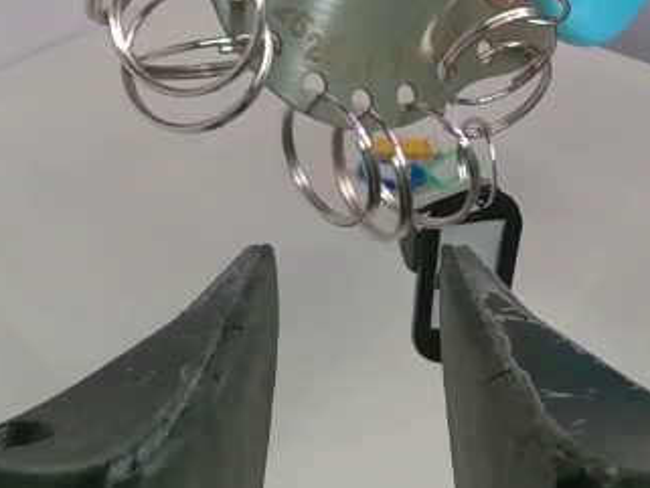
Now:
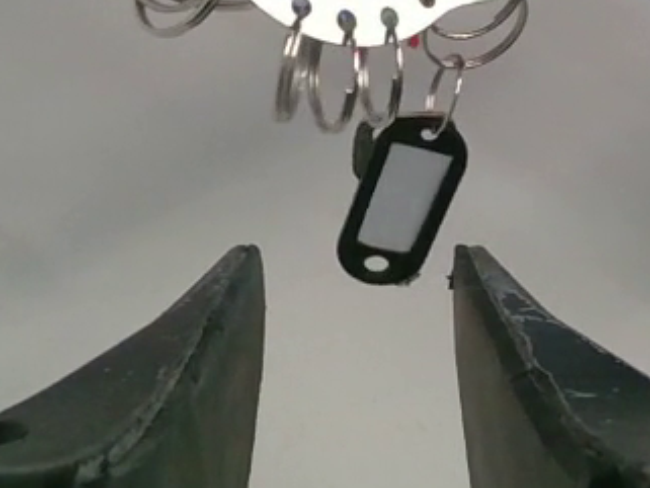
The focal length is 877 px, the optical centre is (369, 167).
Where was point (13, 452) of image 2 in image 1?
on the gripper
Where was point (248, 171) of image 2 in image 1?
[346, 356]
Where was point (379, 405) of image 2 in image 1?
out of view
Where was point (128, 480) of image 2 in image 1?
on the gripper
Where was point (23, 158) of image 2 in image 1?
hidden
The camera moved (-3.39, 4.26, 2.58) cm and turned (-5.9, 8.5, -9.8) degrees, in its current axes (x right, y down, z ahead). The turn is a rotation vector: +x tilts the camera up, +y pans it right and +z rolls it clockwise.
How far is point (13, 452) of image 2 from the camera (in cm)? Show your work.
Same point in image 1: it moves with the camera, so can't triangulate
Estimated depth ≈ 6.7 cm
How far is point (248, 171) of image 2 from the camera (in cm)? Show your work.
Same point in image 1: (346, 356)
Lens distortion: small
Corrected for the turn = (346, 356) rotated by (5.9, -8.5, 9.8) degrees = (192, 248)
Shift in y = 248 - 171 = 77 px
Pixels from centre = 248 - 167 = 81 px
Depth = (focal length × move down - pixels from centre × move ahead) / shift = (877 × 4.26 - 81 × 2.58) / 77 = (3736.02 - 208.98) / 77 = 3527.04 / 77 = 45.8 cm
